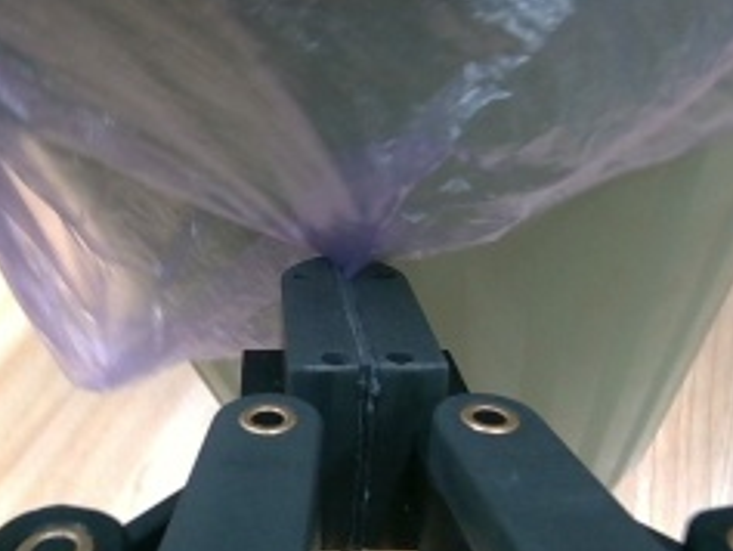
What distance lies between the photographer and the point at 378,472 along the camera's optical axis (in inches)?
3.44

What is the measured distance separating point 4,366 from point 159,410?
89 mm

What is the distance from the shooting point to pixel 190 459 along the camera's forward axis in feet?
0.799

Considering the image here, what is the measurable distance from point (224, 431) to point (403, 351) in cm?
2.7

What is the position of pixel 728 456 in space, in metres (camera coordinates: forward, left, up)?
(0.222, -0.112, -0.057)

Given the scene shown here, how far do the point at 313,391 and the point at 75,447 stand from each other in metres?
0.210

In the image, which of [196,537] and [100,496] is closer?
[196,537]

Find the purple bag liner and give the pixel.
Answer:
(248, 106)

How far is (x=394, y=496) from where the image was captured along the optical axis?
8.9 centimetres

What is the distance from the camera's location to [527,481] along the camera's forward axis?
67mm

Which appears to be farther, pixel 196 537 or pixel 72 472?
pixel 72 472

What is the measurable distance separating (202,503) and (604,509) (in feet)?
0.121

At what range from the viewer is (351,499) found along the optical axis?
0.088 metres

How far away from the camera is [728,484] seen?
216 mm

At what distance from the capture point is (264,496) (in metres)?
0.062

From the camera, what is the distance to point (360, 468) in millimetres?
87

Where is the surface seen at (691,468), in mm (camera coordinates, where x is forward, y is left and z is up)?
(221, -101, -61)
